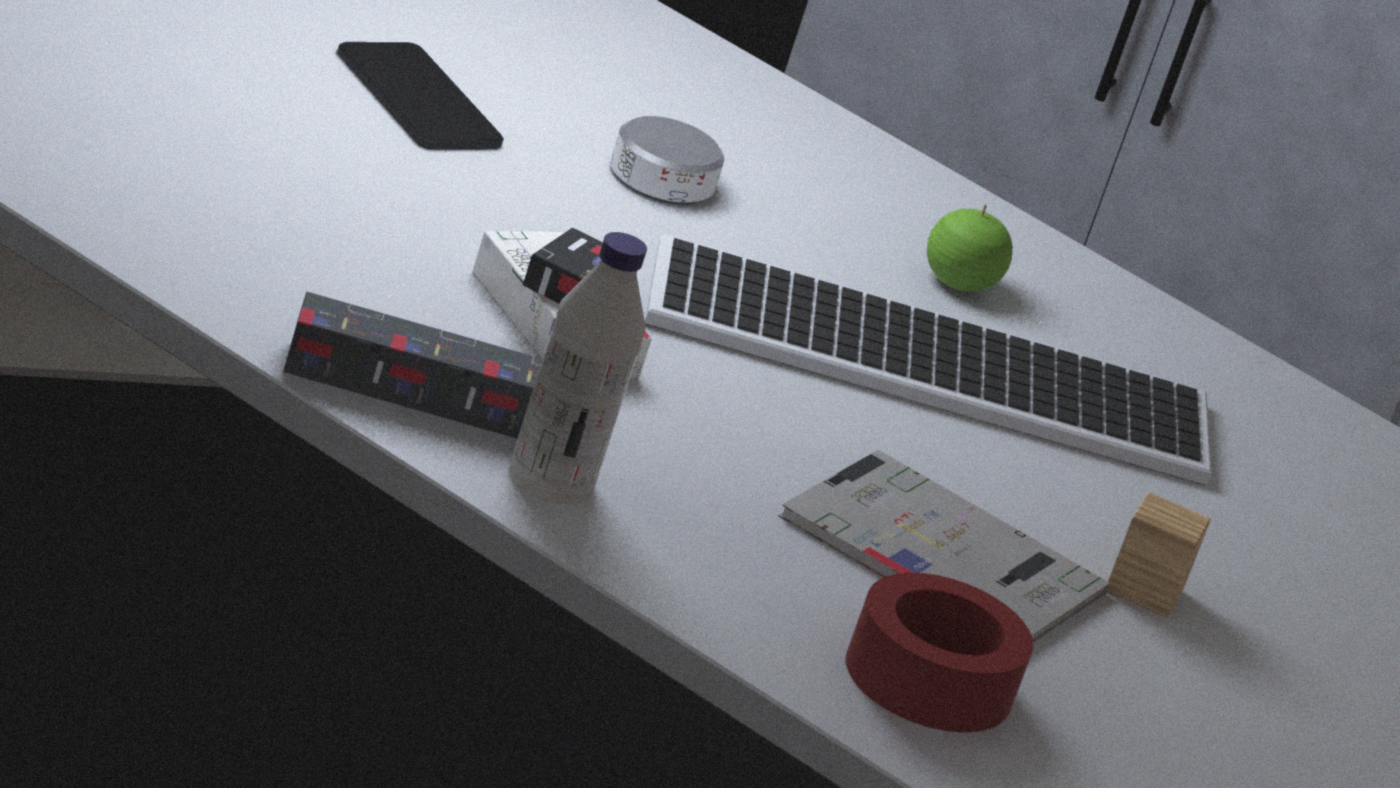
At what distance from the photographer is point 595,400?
10.558ft

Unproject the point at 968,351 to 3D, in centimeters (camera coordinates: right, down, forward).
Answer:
(20.1, -3.2, 359.0)

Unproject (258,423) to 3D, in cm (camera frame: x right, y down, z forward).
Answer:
(-45.1, 3.0, 489.0)

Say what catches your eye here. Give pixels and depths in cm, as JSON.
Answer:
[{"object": "block", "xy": [1157, 554], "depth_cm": 334.2}, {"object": "box", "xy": [412, 365], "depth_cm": 329.4}]

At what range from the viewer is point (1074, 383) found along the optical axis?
359.4 centimetres

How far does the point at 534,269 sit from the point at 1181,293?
1.441 metres

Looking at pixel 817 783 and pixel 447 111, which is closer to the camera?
pixel 447 111

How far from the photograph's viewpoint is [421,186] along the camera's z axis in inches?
141.99

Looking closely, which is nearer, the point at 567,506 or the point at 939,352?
the point at 567,506

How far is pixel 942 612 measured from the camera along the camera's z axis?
321.1cm

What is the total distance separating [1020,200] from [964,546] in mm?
1467

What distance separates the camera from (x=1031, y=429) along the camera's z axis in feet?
11.595

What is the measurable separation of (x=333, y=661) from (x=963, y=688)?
4.959 ft

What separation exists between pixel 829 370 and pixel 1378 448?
0.460 metres

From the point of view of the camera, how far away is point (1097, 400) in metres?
3.581

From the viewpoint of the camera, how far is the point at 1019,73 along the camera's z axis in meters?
4.726

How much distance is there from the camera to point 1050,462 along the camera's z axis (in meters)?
3.511
